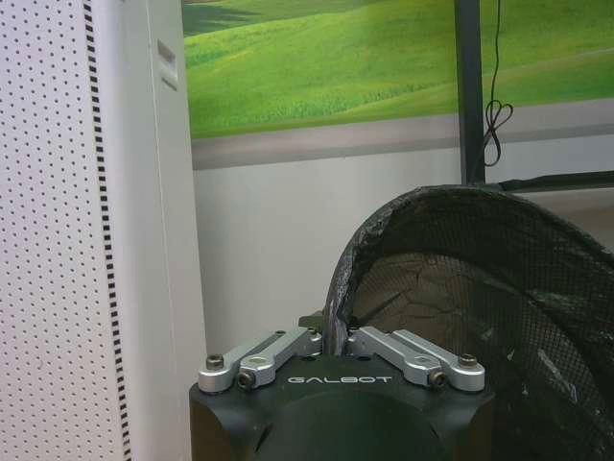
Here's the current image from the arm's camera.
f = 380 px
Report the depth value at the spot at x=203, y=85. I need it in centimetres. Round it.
around 102 centimeters
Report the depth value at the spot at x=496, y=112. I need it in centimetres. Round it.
around 92 centimeters
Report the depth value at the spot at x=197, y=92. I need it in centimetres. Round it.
around 102 centimeters
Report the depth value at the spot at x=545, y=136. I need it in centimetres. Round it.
around 91 centimeters
